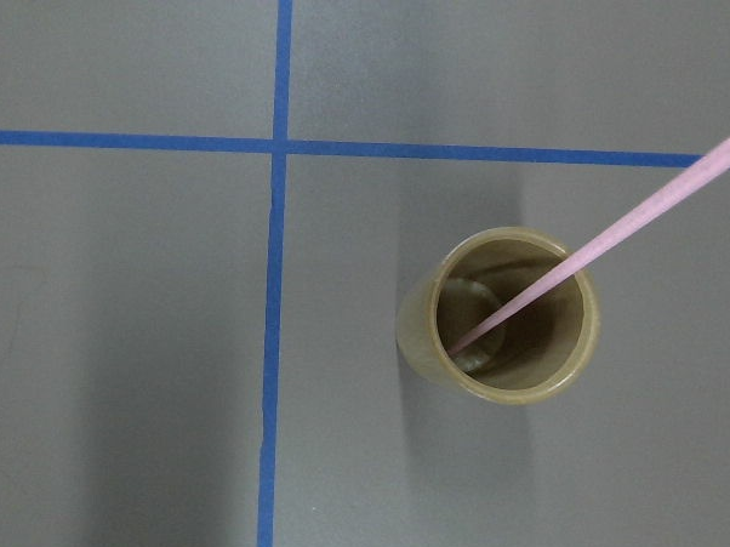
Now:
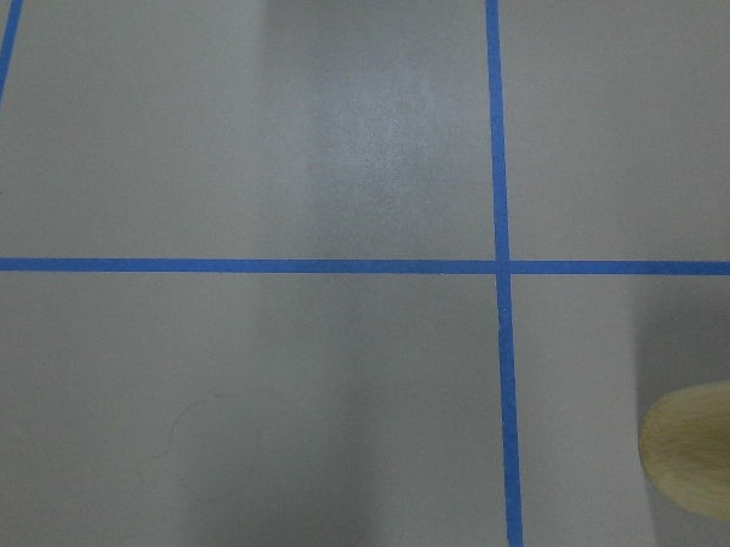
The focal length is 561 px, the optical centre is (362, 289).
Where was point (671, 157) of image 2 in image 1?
[461, 37]
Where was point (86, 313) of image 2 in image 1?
out of view
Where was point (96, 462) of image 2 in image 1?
out of view
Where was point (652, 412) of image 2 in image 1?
[408, 292]
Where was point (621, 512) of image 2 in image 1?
[372, 385]
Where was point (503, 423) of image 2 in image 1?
[267, 302]
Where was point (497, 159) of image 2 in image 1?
[283, 32]
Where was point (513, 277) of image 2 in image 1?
[289, 156]
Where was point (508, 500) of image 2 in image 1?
[266, 374]
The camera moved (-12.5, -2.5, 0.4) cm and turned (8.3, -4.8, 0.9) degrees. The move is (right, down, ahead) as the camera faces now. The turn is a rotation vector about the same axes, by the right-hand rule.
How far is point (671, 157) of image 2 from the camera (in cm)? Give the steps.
In image 1: (461, 37)
Lens distortion: small
Corrected for the turn = (461, 37) rotated by (-8.3, 4.8, -0.9) degrees = (501, 124)
Parallax in x = 501 - 671 = -170 px
Pixels from centre = 501 - 362 = 139 px
Depth = (focal length × move right - pixels from centre × move ahead) / parallax = (561 × (-12.5) - 139 × 0.4) / (-170) = (-7012.5 - 55.6) / (-170) = -7068.1 / (-170) = 41.6 cm
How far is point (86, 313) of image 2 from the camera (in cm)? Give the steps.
In image 1: out of view, so can't triangulate
Depth by eye ≈ 39.8 cm
